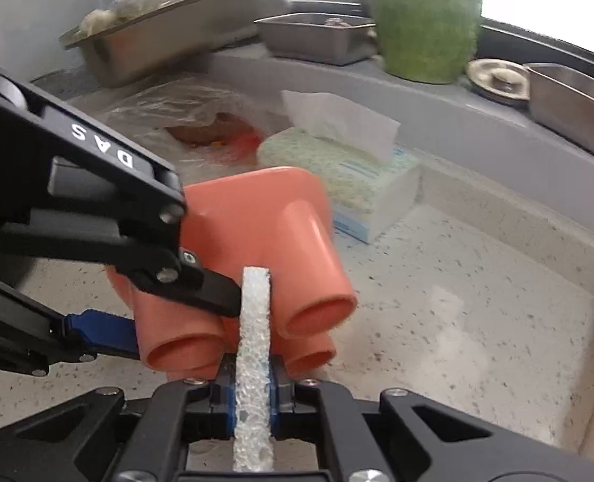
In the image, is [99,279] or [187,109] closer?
[99,279]

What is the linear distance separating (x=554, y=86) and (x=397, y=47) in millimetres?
158

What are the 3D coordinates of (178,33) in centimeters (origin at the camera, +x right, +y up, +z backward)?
(-14.5, 27.5, -45.1)

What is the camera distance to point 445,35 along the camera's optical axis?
31.6 centimetres

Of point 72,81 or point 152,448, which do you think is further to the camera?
point 72,81

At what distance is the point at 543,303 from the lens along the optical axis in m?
0.280

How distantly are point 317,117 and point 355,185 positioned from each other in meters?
0.086

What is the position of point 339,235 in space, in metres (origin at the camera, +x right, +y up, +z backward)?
(0.037, 0.005, -0.351)

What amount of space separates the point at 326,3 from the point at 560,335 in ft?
1.804

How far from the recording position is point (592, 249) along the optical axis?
0.888 ft

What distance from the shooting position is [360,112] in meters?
0.318

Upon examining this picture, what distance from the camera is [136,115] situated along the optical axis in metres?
0.410

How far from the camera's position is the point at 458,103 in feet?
1.067

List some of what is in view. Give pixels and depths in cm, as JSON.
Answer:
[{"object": "green vase", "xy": [426, 12], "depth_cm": 30.3}, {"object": "white sponge", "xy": [254, 330], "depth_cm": 13.0}, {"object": "salmon-orange plastic bowl", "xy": [251, 203], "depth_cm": 17.7}, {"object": "speckled counter", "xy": [463, 309], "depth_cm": 28.0}, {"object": "tissue box", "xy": [357, 176], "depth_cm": 31.9}]

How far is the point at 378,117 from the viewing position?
30.4 cm

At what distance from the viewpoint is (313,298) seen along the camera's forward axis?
6.02 inches

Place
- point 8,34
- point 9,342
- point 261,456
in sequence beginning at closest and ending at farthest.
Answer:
point 261,456 → point 9,342 → point 8,34

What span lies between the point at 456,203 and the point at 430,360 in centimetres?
17.1
